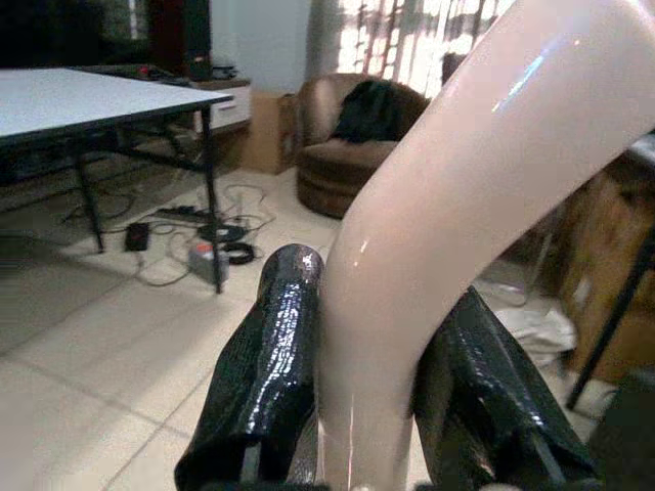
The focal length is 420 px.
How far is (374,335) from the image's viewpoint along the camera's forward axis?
6.6cm

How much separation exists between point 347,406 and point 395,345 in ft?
0.055

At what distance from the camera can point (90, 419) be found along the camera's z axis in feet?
3.080

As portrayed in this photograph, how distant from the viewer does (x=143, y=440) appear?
907mm

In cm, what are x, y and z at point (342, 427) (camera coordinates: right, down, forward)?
(0.3, 3.5, 7.7)

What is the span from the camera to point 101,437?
0.906 meters

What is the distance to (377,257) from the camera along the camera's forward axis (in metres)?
0.063

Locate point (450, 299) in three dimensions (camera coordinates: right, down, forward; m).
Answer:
(0.019, 0.009, 0.065)

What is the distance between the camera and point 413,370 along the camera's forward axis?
7.2 cm

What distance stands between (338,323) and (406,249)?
0.018m

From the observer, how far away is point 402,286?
0.205 ft

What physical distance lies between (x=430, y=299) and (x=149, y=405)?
1.087 metres

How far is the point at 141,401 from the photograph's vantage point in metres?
0.988

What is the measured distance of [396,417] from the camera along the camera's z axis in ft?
0.257

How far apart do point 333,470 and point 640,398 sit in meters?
1.003

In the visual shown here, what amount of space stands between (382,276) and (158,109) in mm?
974

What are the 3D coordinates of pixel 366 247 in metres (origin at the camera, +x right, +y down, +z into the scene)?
(0.006, 0.001, 0.064)
